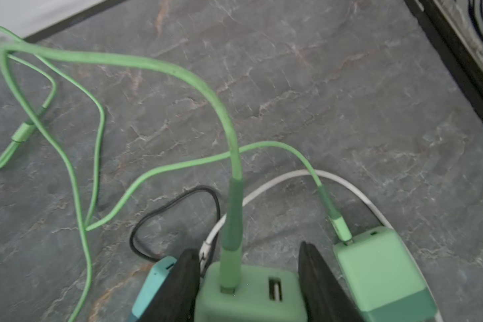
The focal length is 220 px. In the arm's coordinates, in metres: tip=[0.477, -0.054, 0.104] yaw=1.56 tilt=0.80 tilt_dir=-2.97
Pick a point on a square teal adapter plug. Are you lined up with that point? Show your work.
Square teal adapter plug: at (385, 279)
Spot straight below the gripper: (243, 256)
Gap right in the picture ≈ 0.074 m
Gap up in the picture ≈ -0.021 m
Picture right, in the arm's axes = (cos(yaw), sin(yaw)) = (cos(1.56), sin(1.56)) = (0.011, 1.000)
Picture up, in the arm's axes = (-sin(yaw), cos(yaw)) = (-1.000, 0.011)
Move = gap right × picture right + gap up × picture up = 0.074 × (0.011, 1.000) + (-0.021) × (-1.000, 0.011) = (0.022, 0.074) m
New position = tip + move = (0.477, -0.054) + (0.022, 0.074) = (0.499, 0.020) m
Distance to move = √(0.022² + 0.074²) = 0.077 m
Lined up (within 0.02 m)? 0.077 ≥ 0.02, so no
